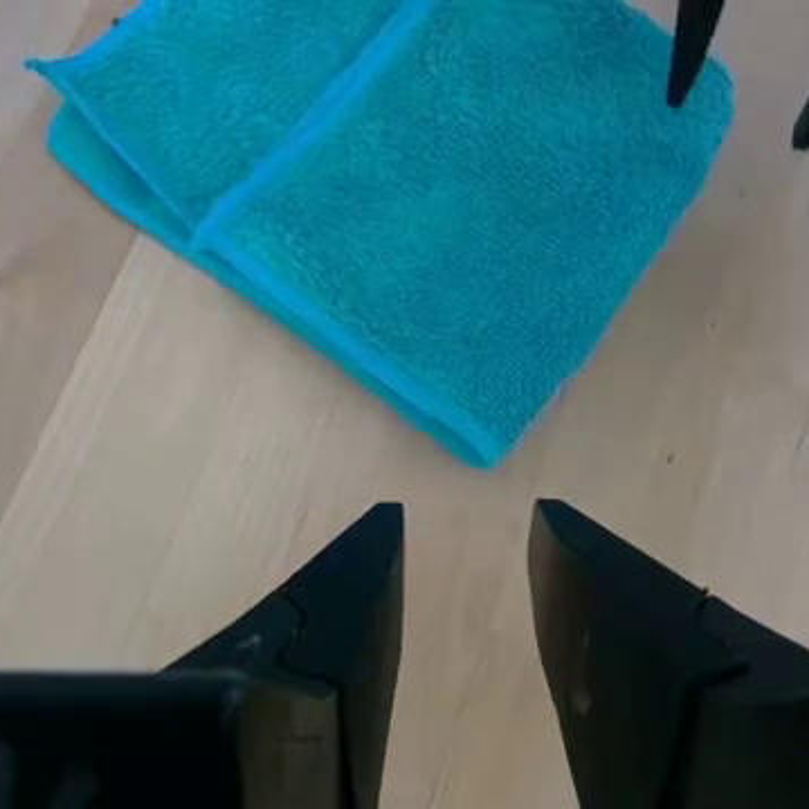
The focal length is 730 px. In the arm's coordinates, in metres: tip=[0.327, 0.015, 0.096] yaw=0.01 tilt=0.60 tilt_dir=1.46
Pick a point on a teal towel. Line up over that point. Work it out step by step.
Teal towel: pixel (421, 165)
Spot straight below the gripper: (411, 565)
Gap right in the picture: about 0.002 m
Gap up in the picture: about 0.125 m
Picture right, in the arm's axes = (cos(yaw), sin(yaw)) = (cos(0.01), sin(0.01)) = (1.000, 0.010)
Picture up, in the arm's axes = (-sin(yaw), cos(yaw)) = (-0.010, 1.000)
Move = gap right * picture right + gap up * picture up = 0.002 * (1.000, 0.010) + 0.125 * (-0.010, 1.000) = (0.001, 0.125) m
New position = tip + move = (0.327, 0.015) + (0.001, 0.125) = (0.328, 0.140) m
Length of the move = sqrt(0.001^2 + 0.125^2) = 0.125 m
Lined up before the move (within 0.02 m)? 0.125 >= 0.02, so no
